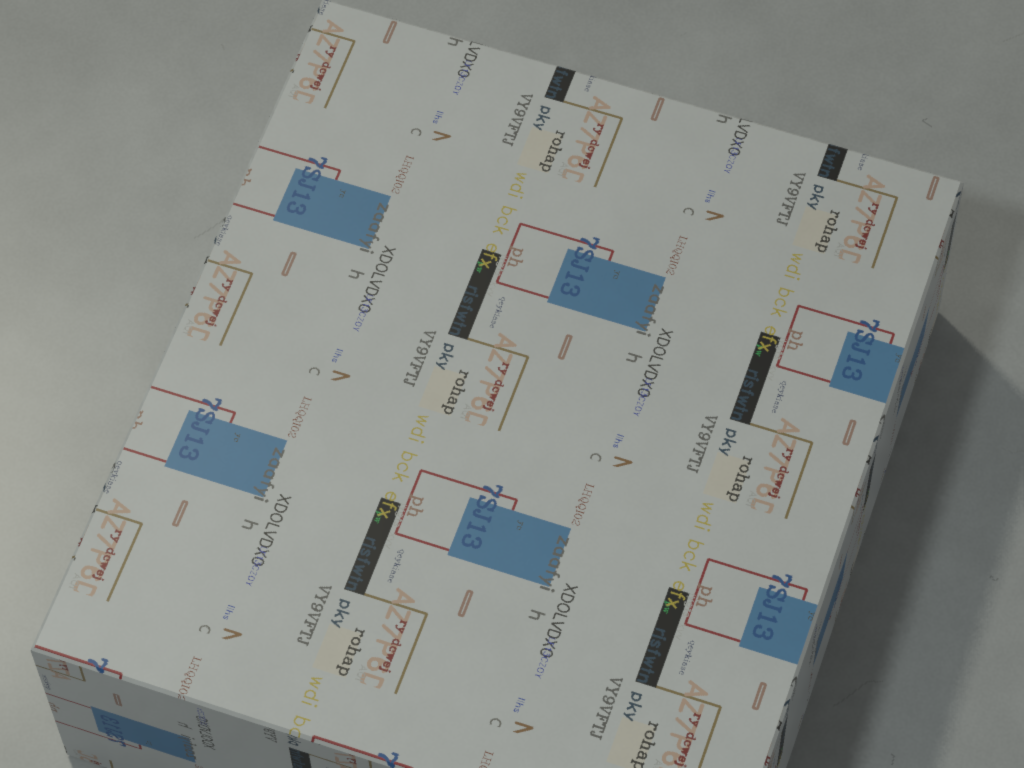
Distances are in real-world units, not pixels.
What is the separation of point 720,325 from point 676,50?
13.2 cm

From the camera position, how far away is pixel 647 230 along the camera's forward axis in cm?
79.6

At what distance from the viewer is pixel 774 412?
773mm

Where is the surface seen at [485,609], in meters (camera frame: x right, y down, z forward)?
(-0.006, 0.049, 0.752)

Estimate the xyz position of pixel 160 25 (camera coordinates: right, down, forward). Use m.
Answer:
(-0.092, -0.094, 0.900)

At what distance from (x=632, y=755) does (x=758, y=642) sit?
0.038 metres

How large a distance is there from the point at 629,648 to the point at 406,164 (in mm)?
133

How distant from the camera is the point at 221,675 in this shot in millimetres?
746

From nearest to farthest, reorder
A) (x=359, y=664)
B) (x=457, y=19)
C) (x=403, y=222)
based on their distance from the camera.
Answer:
(x=359, y=664) → (x=403, y=222) → (x=457, y=19)

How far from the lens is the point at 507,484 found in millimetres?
766

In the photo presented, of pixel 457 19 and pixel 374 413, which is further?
pixel 457 19

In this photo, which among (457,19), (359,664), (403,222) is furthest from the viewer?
(457,19)

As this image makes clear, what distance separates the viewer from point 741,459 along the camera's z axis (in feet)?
2.520

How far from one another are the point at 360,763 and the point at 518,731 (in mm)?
35

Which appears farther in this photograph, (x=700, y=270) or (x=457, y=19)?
(x=457, y=19)

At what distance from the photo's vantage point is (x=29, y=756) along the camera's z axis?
0.805 meters

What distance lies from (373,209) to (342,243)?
0.037 feet

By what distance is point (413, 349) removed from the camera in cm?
78.2

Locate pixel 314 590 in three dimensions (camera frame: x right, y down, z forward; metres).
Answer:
(-0.043, 0.045, 0.755)

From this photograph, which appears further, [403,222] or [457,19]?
[457,19]

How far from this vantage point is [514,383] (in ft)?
2.552

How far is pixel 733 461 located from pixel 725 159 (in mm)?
79

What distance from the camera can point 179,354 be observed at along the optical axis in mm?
783
